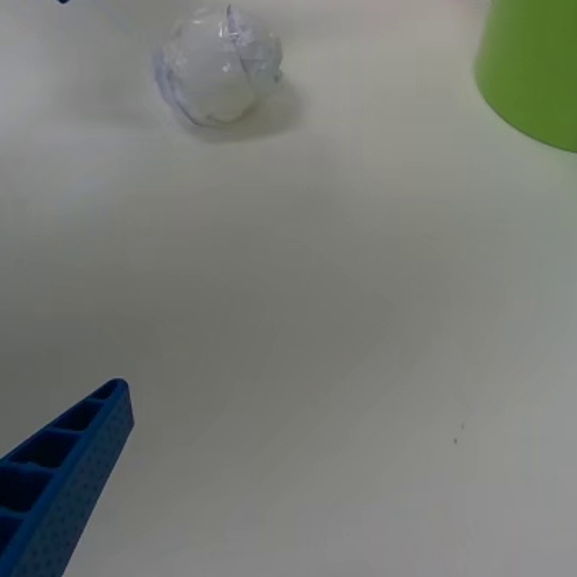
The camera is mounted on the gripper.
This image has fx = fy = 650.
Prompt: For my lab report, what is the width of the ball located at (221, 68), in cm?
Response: 7.3 cm

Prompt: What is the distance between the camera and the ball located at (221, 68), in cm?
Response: 37.2 cm

